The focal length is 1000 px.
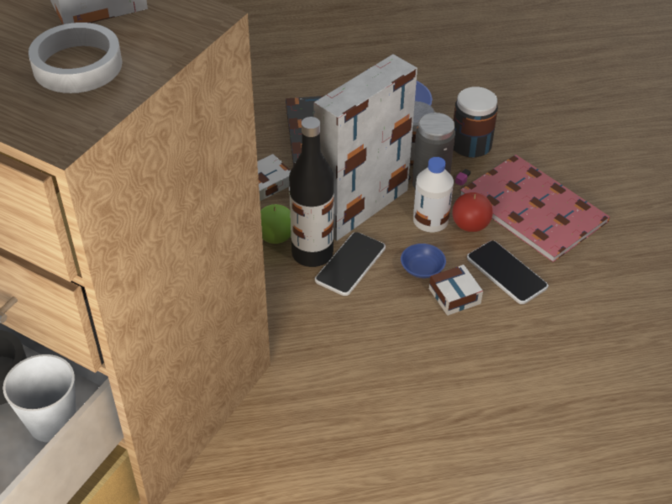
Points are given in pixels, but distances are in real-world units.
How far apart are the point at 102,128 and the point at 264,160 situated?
3.114 feet

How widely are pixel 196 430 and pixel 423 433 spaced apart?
353 millimetres

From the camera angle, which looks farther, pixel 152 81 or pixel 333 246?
pixel 333 246

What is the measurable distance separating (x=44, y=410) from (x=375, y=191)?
80.3 centimetres

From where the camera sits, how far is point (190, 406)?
1436mm

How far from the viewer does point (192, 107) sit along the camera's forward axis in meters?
1.137

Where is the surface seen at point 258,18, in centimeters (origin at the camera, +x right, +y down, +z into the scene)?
(-18.2, -54.7, 234.9)

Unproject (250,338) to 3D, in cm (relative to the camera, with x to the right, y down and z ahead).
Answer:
(-13.1, 13.3, 153.6)

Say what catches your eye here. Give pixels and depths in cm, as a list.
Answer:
- jar [475,122]: 194.1 cm

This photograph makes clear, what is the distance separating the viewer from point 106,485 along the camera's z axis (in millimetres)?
1350

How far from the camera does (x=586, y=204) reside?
6.236 ft

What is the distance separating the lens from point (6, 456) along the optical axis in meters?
1.318

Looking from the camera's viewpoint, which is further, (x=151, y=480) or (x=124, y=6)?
(x=151, y=480)

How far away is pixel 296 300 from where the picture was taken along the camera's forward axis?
1748mm

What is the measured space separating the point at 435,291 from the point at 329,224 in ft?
0.716

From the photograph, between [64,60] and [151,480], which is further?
[151,480]

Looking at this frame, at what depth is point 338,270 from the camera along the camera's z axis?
178.6cm

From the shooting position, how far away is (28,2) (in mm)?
1178
